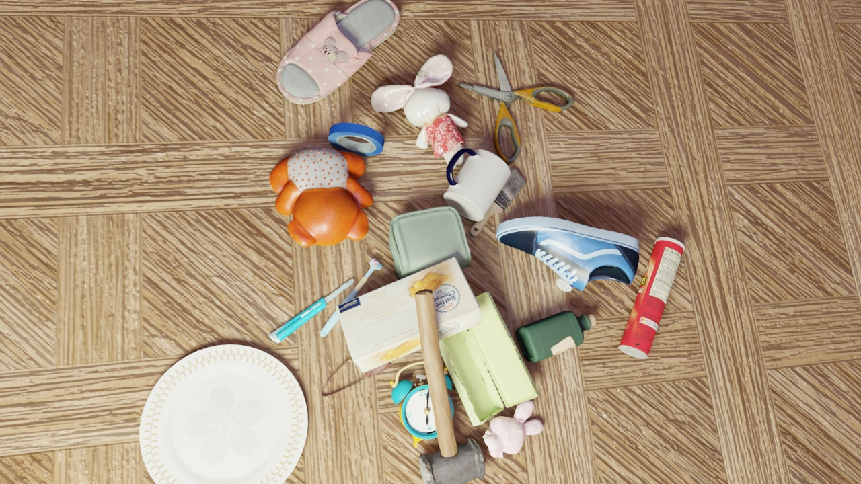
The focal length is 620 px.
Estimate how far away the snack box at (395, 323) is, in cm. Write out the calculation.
Edge pixels: (346, 344), (470, 288)
True size across the view ~ 21.2 cm
Size in pixels = sqrt((470 - 346)**2 + (344 - 288)**2) = 136 px
Distance = focal length * true size / size in pixels = 620 * 21.2 / 136 = 96.6 cm
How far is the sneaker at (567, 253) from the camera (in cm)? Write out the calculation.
Edge pixels: (496, 238), (636, 271)
True size across the view ~ 24.0 cm
Size in pixels = sqrt((636 - 496)**2 + (271 - 238)**2) = 144 px
Distance = focal length * true size / size in pixels = 620 * 24.0 / 144 = 103.3 cm
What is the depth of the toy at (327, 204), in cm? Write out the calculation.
Edge pixels: (275, 201), (373, 201)
True size across the view ~ 16.0 cm
Size in pixels = 373 - 275 = 98 px
Distance = focal length * true size / size in pixels = 620 * 16.0 / 98 = 101.2 cm
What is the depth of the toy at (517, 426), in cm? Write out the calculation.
Edge pixels: (488, 451), (541, 421)
True size across the view ~ 9.8 cm
Size in pixels = sqrt((541 - 488)**2 + (451 - 421)**2) = 61 px
Distance = focal length * true size / size in pixels = 620 * 9.8 / 61 = 99.6 cm
